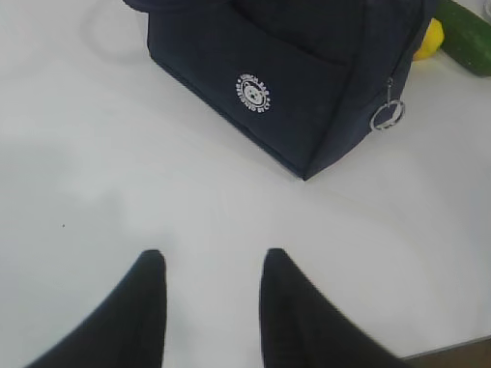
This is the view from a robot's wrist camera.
| fingertip approach offset of the lunch bag seen at (281,69) | 9.2 in. |
| the lunch bag seen at (281,69) left/right of gripper | Right. |
| gripper-frame vertical shift to the lunch bag seen at (281,69) | 0.6 in up. |
